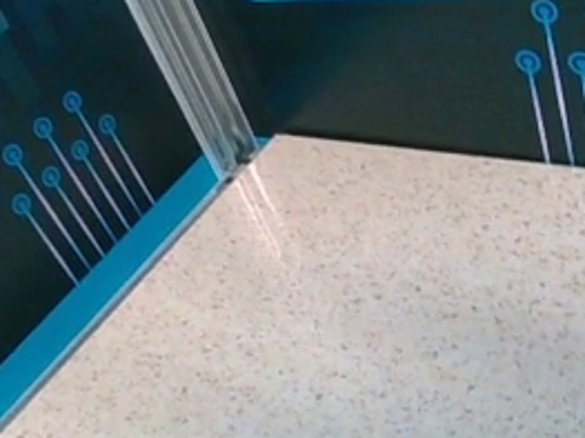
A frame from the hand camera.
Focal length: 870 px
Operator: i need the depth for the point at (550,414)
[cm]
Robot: 50.3
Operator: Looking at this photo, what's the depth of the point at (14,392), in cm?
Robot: 69.0
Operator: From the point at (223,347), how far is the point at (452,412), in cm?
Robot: 18.1
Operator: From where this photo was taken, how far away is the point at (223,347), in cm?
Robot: 63.3
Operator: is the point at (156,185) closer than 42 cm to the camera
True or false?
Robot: false
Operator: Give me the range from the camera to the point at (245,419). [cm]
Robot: 57.4
